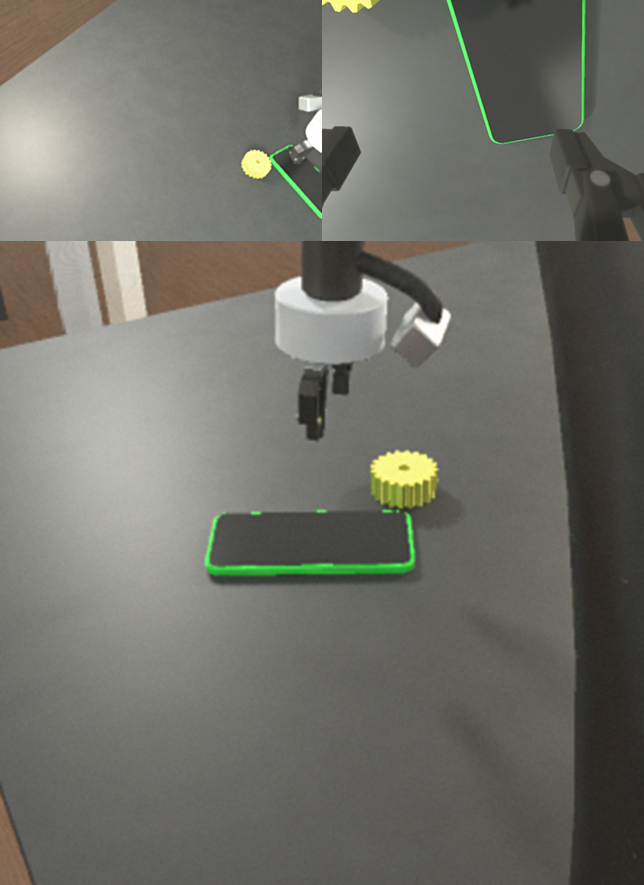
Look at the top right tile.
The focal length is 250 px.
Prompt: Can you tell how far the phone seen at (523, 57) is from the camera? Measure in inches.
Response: Its depth is about 6.3 inches.

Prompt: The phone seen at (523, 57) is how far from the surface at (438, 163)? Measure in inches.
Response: Roughly 5.1 inches in a straight line.

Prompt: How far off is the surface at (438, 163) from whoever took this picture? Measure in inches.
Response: 9.3 inches from the camera.

